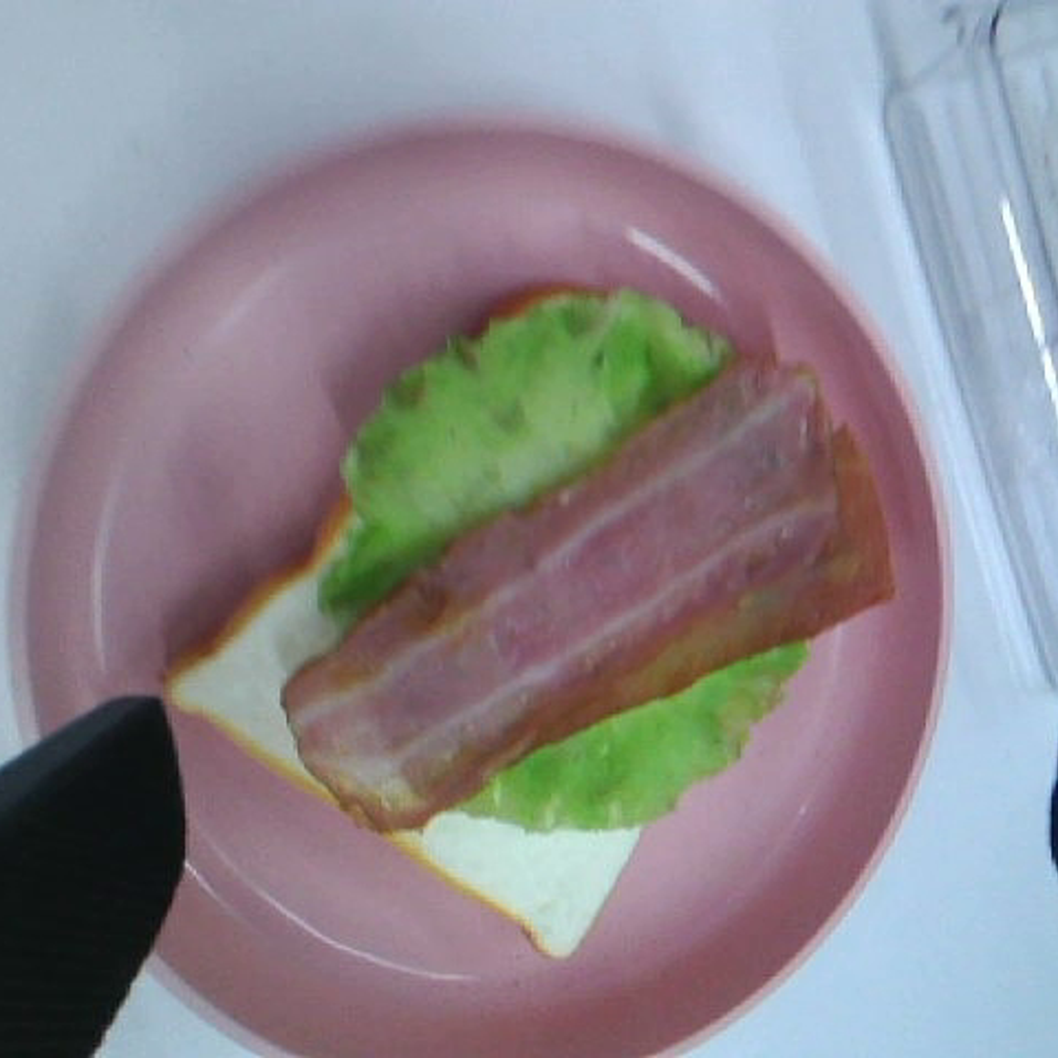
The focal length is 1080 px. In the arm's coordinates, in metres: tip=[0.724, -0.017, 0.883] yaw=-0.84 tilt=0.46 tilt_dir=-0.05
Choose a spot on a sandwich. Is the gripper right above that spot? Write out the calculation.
Sandwich: at (585, 556)
Going straight down, the gripper lands at: (425, 609)
Gap right in the image ≈ 0.035 m
Gap up in the image ≈ 0.010 m
Image right, in the arm's axes = (cos(yaw), sin(yaw)) = (cos(-0.84), sin(-0.84)) = (0.667, -0.745)
Image up, in the arm's axes = (-sin(yaw), cos(yaw)) = (0.745, 0.667)
Move = gap right * image right + gap up * image up = 0.035 * (0.667, -0.745) + 0.010 * (0.745, 0.667) = (0.031, -0.019) m
Target = tip + move = (0.724, -0.017) + (0.031, -0.019) = (0.755, -0.036) m
Length of the move = sqrt(0.031^2 + (-0.019)^2) = 0.036 m
Lined up (within 0.02 m)? 0.036 >= 0.02, so no
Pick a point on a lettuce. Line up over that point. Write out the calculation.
Lettuce: at (521, 406)
Going straight down, the gripper lands at: (425, 609)
Gap right in the image ≈ 0.021 m
Gap up in the image ≈ 0.043 m
Image right, in the arm's axes = (cos(yaw), sin(yaw)) = (cos(-0.84), sin(-0.84)) = (0.667, -0.745)
Image up, in the arm's axes = (-sin(yaw), cos(yaw)) = (0.745, 0.667)
Move = gap right * image right + gap up * image up = 0.021 * (0.667, -0.745) + 0.043 * (0.745, 0.667) = (0.046, 0.013) m
Target = tip + move = (0.724, -0.017) + (0.046, 0.013) = (0.770, -0.004) m
Length of the move = sqrt(0.046^2 + 0.013^2) = 0.048 m
Lined up before the move (within 0.02 m)? 0.048 >= 0.02, so no
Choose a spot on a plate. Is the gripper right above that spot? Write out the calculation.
Plate: at (203, 428)
Going straight down, the gripper lands at: (425, 609)
Gap right in the image ≈ -0.042 m
Gap up in the image ≈ 0.037 m
Image right, in the arm's axes = (cos(yaw), sin(yaw)) = (cos(-0.84), sin(-0.84)) = (0.667, -0.745)
Image up, in the arm's axes = (-sin(yaw), cos(yaw)) = (0.745, 0.667)
Move = gap right * image right + gap up * image up = -0.042 * (0.667, -0.745) + 0.037 * (0.745, 0.667) = (0.000, 0.056) m
Target = tip + move = (0.724, -0.017) + (0.000, 0.056) = (0.724, 0.039) m
Length of the move = sqrt(0.000^2 + 0.056^2) = 0.056 m
Lined up (within 0.02 m)? 0.056 >= 0.02, so no
